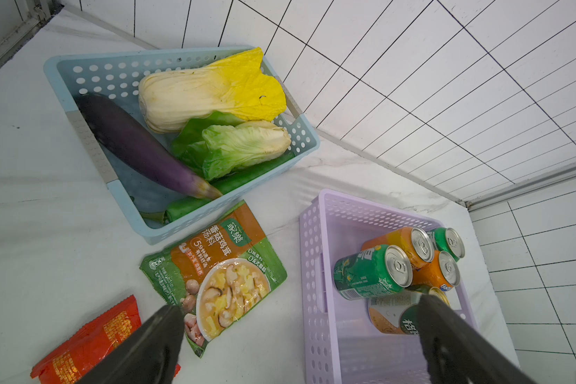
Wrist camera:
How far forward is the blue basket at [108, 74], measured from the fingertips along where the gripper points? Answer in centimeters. 24.6cm.
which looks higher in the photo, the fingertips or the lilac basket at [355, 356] The fingertips.
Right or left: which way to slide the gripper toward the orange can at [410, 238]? Right.
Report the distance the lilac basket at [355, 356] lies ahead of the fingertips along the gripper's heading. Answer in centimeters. 15.1cm.
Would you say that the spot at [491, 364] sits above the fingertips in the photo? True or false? False.
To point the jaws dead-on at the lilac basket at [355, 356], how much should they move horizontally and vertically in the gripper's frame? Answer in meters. 0.108m to the right, then 0.315m down.
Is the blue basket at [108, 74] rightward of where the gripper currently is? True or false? False.
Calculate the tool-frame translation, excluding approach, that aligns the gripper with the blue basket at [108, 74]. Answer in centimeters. 21.7cm to the left, then 6.6cm up.
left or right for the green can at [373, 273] Right.
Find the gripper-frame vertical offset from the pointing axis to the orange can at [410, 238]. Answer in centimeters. 16.5cm down.
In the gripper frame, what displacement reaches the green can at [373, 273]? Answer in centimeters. 12.3cm to the right, then 17.4cm down, then 17.9cm forward.
